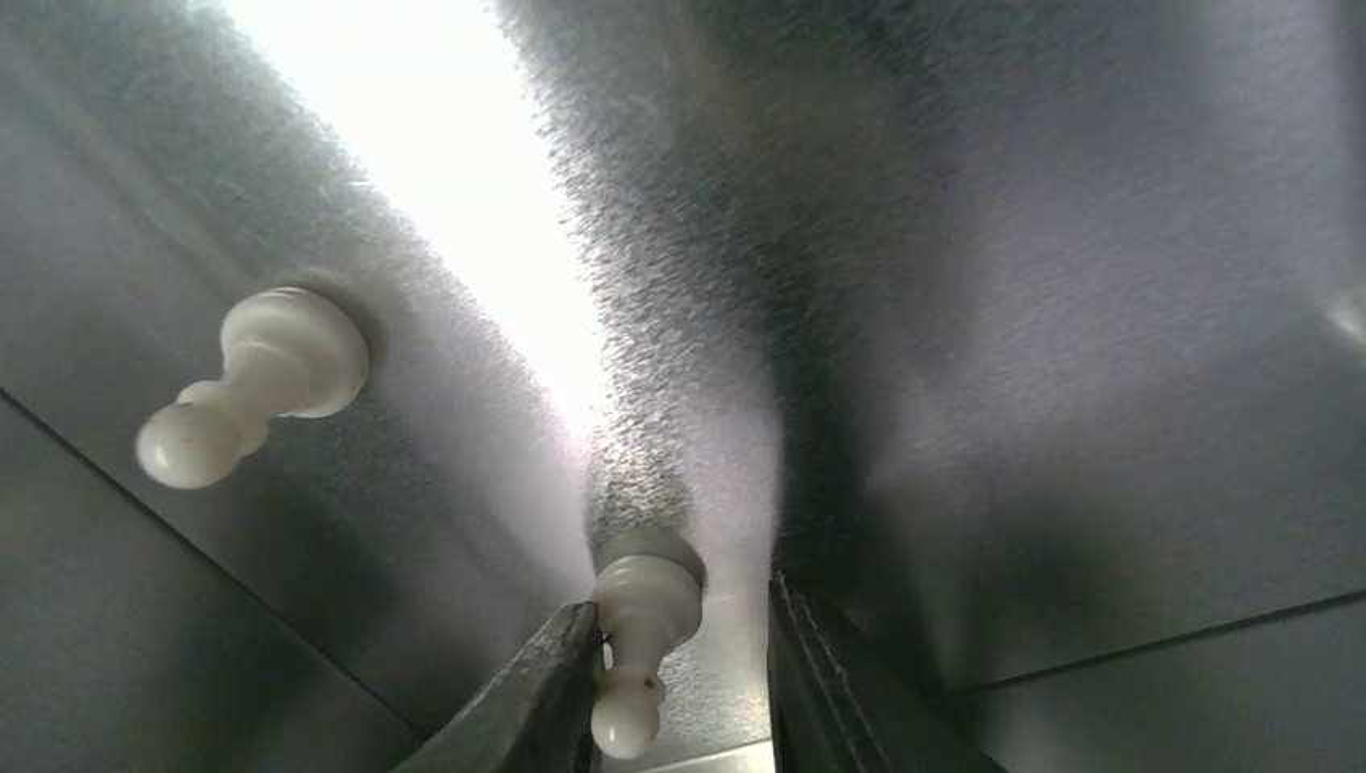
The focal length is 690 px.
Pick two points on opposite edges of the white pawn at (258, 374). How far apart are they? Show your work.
Physical size ≈ 2.4 cm
Edges: (135, 445), (351, 321)
Size in pixels = √((351 - 135)² + (445 - 321)²) = 249 px
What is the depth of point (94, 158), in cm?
7.5
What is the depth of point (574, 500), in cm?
9.4
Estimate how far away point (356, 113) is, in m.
0.069
